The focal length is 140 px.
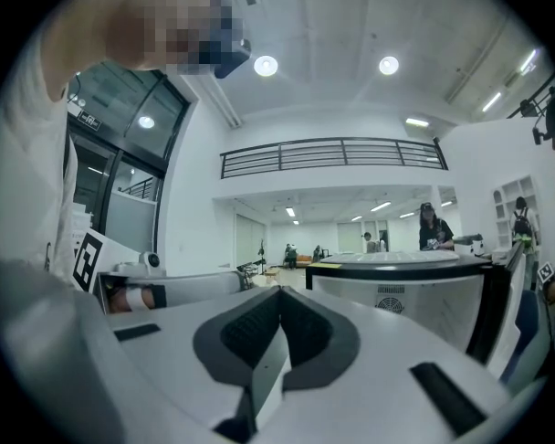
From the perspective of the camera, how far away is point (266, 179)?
9.773 ft

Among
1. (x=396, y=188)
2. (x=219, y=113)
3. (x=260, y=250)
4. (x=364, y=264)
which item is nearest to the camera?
(x=364, y=264)

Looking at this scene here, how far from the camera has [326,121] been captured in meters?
3.12

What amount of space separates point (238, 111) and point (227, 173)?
2.03 m

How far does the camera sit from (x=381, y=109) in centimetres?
282.0

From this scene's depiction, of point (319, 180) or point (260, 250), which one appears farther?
point (260, 250)

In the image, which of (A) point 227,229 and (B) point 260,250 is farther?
(B) point 260,250

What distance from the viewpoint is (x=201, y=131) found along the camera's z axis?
2.64 metres

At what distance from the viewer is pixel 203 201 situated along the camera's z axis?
2.89m

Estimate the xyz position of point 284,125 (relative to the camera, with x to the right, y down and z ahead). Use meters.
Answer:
(0.170, -2.693, 3.346)

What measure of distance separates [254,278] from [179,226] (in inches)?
116.88

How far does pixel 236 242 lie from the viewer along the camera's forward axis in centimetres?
463.7

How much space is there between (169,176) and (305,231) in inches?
248.22

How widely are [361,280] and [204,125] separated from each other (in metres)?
3.98

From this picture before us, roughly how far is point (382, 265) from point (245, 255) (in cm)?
536.0

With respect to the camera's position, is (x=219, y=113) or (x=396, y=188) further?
(x=219, y=113)

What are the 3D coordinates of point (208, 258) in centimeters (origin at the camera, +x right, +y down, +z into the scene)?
(-161.0, 84.5, 298.9)

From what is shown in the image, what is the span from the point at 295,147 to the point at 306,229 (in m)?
4.78

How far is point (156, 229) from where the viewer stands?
197.4cm

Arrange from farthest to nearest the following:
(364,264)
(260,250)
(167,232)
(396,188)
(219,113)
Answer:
(260,250) → (219,113) → (396,188) → (167,232) → (364,264)

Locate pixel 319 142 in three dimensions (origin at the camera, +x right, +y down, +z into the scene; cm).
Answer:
(104.5, -196.8, 302.5)

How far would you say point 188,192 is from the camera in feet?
8.00

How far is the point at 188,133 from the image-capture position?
7.508 ft
